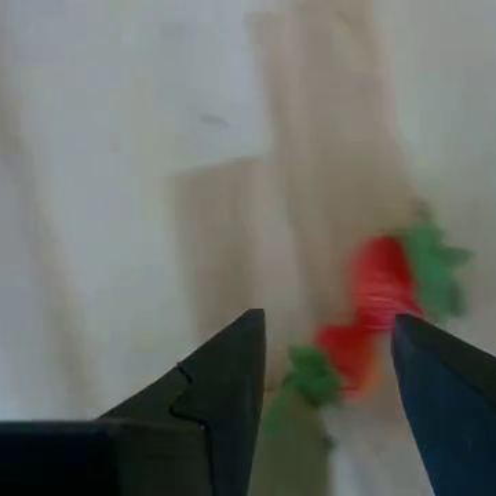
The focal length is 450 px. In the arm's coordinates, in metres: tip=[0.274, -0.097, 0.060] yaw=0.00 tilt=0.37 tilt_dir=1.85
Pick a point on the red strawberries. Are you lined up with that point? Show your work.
Red strawberries: pixel (375, 298)
Spot straight below the gripper: (333, 306)
Offset right in the image ~ 0.014 m
Offset up in the image ~ 0.004 m
Image right, in the arm's axes = (cos(yaw), sin(yaw)) = (cos(0.00), sin(0.00)) = (1.000, 0.000)
Image up, in the arm's axes = (-sin(yaw), cos(yaw)) = (0.000, 1.000)
Move = offset right * image right + offset up * image up = 0.014 * (1.000, 0.000) + 0.004 * (0.000, 1.000) = (0.014, 0.004) m
New position = tip + move = (0.274, -0.097) + (0.014, 0.004) = (0.288, -0.093) m
Distance to move = sqrt(0.014**2 + 0.004**2) = 0.015 m
Lined up (within 0.02 m)? 0.015 < 0.02, so yes
